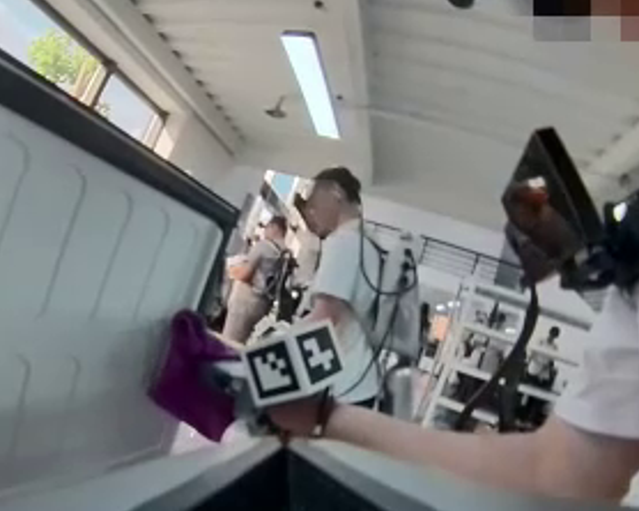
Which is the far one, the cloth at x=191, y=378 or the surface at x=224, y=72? The surface at x=224, y=72.
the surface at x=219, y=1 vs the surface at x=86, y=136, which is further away The surface at x=219, y=1.
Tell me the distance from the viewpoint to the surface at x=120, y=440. 36 cm.
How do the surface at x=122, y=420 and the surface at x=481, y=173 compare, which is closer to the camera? The surface at x=122, y=420.
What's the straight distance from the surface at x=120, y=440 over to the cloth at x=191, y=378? 12 cm.
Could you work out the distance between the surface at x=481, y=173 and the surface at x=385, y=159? 96 cm.
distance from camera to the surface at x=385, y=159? 356 cm.
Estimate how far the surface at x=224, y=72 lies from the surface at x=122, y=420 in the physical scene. 331 cm.
